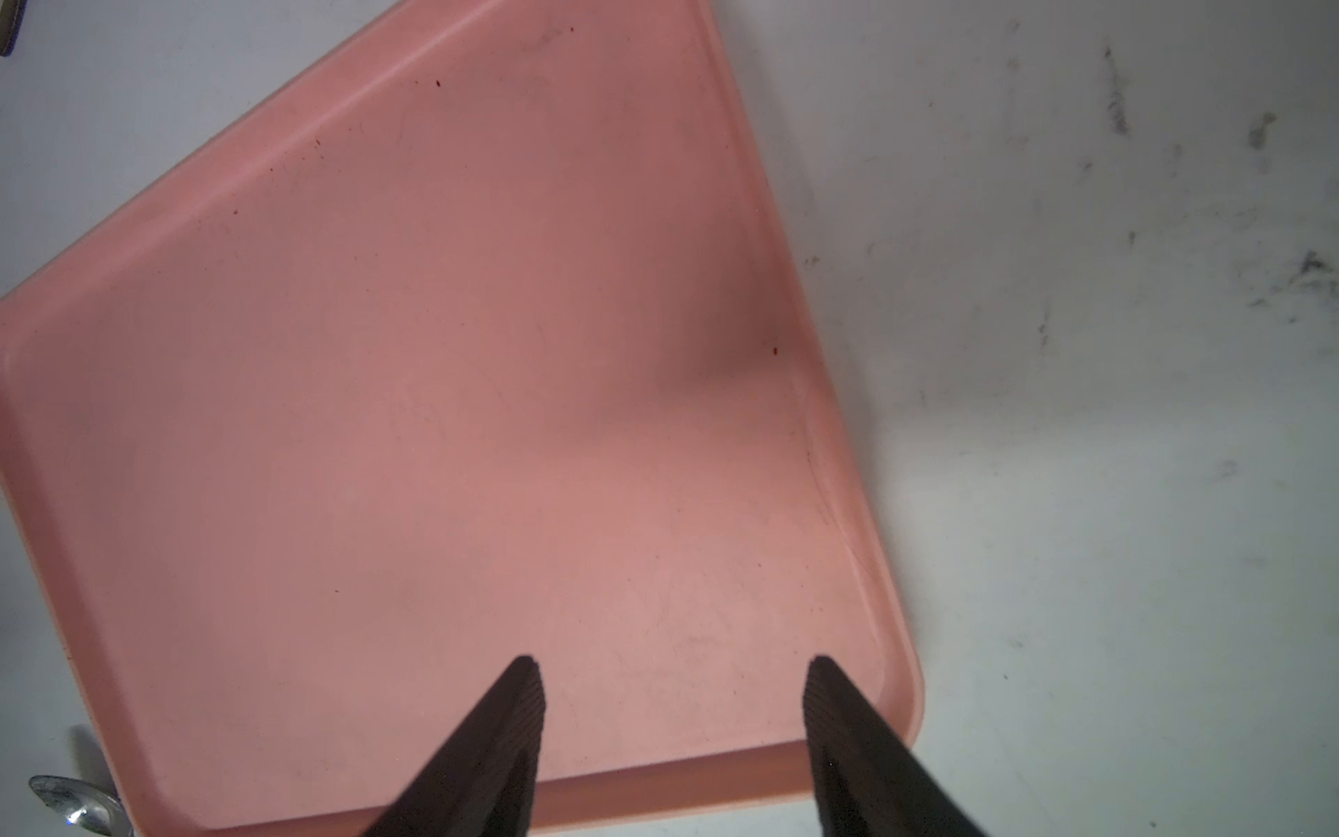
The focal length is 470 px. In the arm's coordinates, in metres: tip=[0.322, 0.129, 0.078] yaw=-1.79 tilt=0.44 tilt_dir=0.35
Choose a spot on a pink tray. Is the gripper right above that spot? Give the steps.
Pink tray: pixel (420, 416)
Spot straight below the gripper: (721, 552)
Gap right in the image ≈ -0.117 m
Gap up in the image ≈ 0.041 m
Image right, in the arm's axes = (cos(yaw), sin(yaw)) = (cos(-1.79), sin(-1.79)) = (-0.217, -0.976)
Image up, in the arm's axes = (-sin(yaw), cos(yaw)) = (0.976, -0.217)
Move = gap right × image right + gap up × image up = -0.117 × (-0.217, -0.976) + 0.041 × (0.976, -0.217) = (0.065, 0.105) m
Target = tip + move = (0.322, 0.129) + (0.065, 0.105) = (0.387, 0.234) m
Length of the move = √(0.065² + 0.105²) = 0.123 m
Lined up (within 0.02 m)? 0.123 ≥ 0.02, so no
